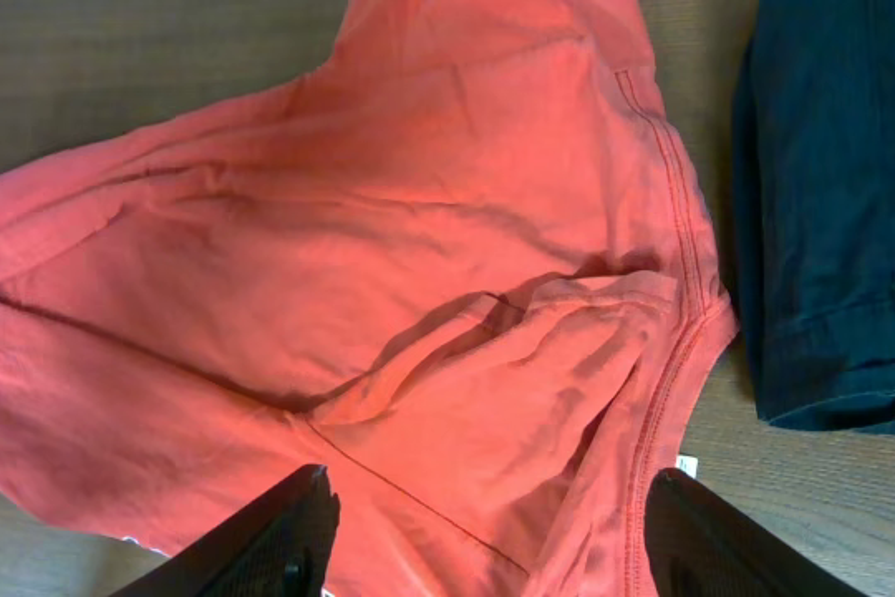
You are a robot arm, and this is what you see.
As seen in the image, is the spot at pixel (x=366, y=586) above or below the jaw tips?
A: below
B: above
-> A
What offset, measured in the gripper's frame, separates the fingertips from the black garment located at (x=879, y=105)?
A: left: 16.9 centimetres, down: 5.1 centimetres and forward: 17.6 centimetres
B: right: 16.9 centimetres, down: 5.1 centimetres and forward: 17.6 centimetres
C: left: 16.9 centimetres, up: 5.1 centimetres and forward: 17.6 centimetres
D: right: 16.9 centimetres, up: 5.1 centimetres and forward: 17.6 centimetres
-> D
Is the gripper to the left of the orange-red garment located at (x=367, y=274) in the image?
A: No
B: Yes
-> A
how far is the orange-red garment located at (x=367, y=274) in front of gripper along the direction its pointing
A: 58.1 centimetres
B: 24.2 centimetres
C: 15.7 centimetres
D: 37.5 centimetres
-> B
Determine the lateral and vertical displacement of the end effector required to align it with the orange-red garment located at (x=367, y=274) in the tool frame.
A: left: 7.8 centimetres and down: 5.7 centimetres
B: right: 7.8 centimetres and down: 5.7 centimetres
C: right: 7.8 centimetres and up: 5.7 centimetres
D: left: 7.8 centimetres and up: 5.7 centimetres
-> A
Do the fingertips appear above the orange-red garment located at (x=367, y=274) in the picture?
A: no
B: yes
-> A
